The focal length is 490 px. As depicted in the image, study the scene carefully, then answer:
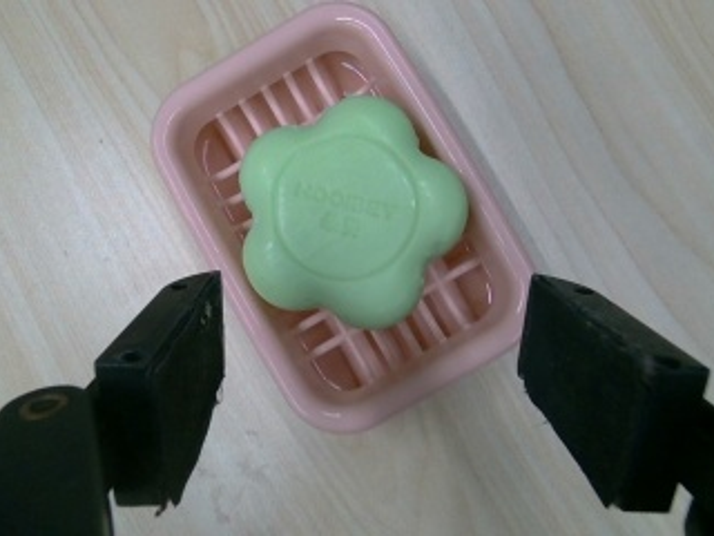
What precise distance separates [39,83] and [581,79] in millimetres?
208

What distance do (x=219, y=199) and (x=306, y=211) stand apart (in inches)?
1.68

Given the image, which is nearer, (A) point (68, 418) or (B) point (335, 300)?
(A) point (68, 418)

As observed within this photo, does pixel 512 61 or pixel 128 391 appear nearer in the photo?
pixel 128 391

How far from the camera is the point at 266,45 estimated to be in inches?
5.88

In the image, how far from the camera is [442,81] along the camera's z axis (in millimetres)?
180

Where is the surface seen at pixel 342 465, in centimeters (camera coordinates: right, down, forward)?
(-0.6, 7.2, 17.7)

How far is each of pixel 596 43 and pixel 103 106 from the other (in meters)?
0.187

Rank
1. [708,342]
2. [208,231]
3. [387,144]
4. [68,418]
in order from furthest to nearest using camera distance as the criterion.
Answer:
[708,342] → [208,231] → [387,144] → [68,418]

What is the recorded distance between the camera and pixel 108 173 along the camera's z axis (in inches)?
7.20

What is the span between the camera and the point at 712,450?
0.067 meters

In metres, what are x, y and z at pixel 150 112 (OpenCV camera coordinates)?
(-0.080, -0.060, 0.183)

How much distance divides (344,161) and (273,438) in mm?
108

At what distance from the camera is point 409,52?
0.181 metres

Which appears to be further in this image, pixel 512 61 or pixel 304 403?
pixel 512 61

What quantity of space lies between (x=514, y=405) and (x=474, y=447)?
21mm

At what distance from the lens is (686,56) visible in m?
0.178

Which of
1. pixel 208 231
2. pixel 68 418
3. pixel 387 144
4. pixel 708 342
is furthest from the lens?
pixel 708 342

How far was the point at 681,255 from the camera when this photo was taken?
17.6 centimetres

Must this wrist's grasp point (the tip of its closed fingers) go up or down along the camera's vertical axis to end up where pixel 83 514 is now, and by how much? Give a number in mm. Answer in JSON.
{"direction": "down", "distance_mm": 18}

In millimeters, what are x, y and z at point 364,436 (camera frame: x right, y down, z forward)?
(3, 61, 177)

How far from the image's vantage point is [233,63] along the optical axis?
149 mm

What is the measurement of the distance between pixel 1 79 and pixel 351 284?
174 millimetres

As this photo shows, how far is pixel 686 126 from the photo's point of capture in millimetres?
178

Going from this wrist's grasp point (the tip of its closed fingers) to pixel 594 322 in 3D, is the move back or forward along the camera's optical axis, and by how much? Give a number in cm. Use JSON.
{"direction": "back", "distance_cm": 3.3}

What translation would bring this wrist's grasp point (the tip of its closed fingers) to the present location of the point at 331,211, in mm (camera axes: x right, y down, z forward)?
(-8, -21, 14)

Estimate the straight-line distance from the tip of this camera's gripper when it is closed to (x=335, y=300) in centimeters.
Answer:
1.8
